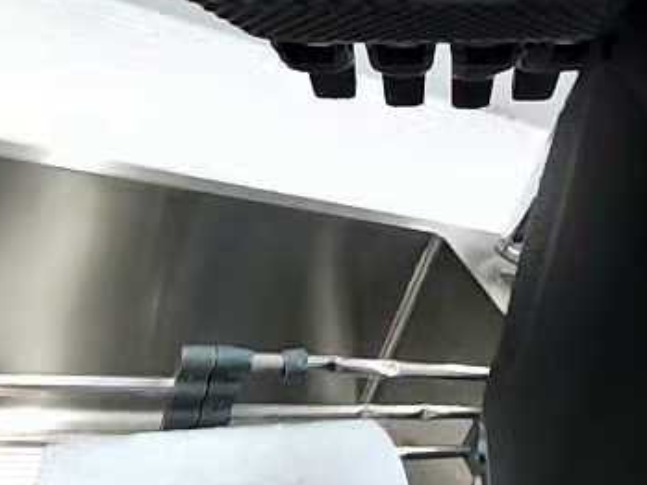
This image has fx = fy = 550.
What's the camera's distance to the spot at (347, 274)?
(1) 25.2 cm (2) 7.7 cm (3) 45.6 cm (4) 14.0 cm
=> 3
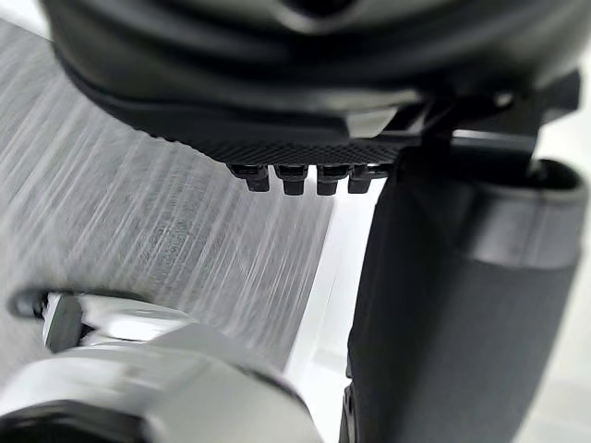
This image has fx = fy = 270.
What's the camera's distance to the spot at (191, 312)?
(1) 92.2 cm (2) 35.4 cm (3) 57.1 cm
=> 3
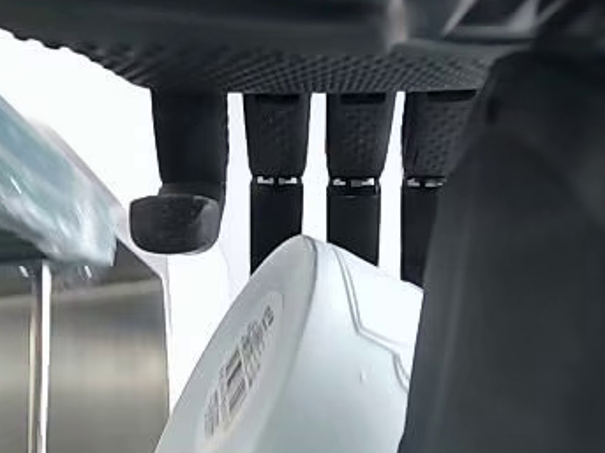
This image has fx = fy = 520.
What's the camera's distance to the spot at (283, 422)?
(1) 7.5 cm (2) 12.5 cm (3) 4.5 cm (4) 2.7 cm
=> 1
